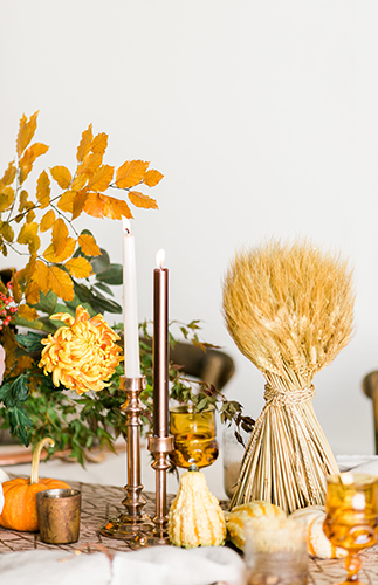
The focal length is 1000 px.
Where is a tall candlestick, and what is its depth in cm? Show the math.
Location: (159, 346)
Opposite edges: (159, 250), (159, 435)
Apparent size = 435 - 250 = 185 px
Physical size ≈ 23.3 cm
Depth = focal length × physical size / apparent size = 1000 × 23.3 / 185 = 125.9 cm
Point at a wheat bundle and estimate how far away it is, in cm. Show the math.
Location: (289, 356)
Opposite edges: (287, 510), (289, 243)
Apparent size = √((289 - 287)² + (510 - 243)²) = 267 px
Physical size ≈ 33.6 cm
Depth = focal length × physical size / apparent size = 1000 × 33.6 / 267 = 125.8 cm
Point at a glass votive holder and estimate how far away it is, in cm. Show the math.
Location: (232, 458)
Opposite edges: (229, 499), (233, 428)
Apparent size = √((233 - 229)² + (499 - 428)²) = 71 px
Physical size ≈ 10.2 cm
Depth = focal length × physical size / apparent size = 1000 × 10.2 / 71 = 143.7 cm
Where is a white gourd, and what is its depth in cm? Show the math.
Location: (196, 514)
Opposite edges: (190, 470), (199, 545)
Apparent size = √((199 - 190)² + (545 - 470)²) = 76 px
Physical size ≈ 9.1 cm
Depth = focal length × physical size / apparent size = 1000 × 9.1 / 76 = 119.7 cm
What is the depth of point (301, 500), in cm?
126.6
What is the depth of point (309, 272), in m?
1.25
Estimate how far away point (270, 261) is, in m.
1.27
